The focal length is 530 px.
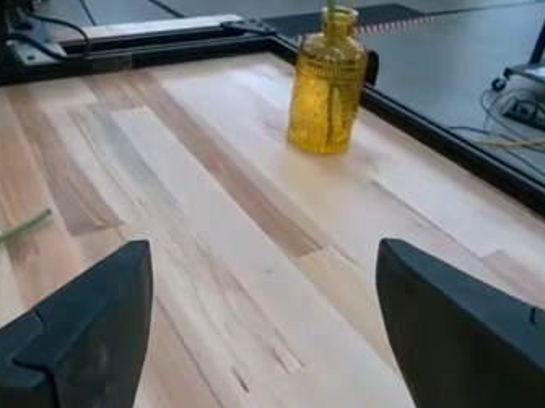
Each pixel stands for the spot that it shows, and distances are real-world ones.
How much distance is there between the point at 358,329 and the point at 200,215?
14.7 cm

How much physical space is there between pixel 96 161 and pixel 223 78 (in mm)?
238

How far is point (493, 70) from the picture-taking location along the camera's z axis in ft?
10.782

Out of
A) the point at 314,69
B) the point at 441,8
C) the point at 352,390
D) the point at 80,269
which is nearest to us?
the point at 352,390

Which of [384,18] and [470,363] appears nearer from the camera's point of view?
[470,363]

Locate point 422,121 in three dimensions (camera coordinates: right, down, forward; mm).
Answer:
(154, -87, 558)

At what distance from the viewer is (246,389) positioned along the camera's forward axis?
11.34 inches

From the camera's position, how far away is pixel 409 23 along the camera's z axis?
3942 millimetres

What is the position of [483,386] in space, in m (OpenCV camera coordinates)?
(0.028, 0.024, 0.074)

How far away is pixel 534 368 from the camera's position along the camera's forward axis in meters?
0.064

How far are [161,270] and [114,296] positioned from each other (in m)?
0.282

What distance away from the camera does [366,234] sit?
415 mm

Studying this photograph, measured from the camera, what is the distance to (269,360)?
30.6cm

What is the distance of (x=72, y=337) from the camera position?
0.063 meters

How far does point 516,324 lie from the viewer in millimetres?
73

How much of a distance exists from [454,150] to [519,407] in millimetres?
489

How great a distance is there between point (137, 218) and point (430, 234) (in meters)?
0.228

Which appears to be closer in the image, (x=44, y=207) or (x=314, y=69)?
(x=44, y=207)

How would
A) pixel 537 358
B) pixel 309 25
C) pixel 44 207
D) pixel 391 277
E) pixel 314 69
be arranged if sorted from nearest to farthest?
pixel 537 358 → pixel 391 277 → pixel 44 207 → pixel 314 69 → pixel 309 25

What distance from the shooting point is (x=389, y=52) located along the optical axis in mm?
3358

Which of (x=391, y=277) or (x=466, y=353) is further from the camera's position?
(x=391, y=277)

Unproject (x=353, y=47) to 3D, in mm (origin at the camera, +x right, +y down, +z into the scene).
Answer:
(72, -142, 475)

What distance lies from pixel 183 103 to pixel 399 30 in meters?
3.580
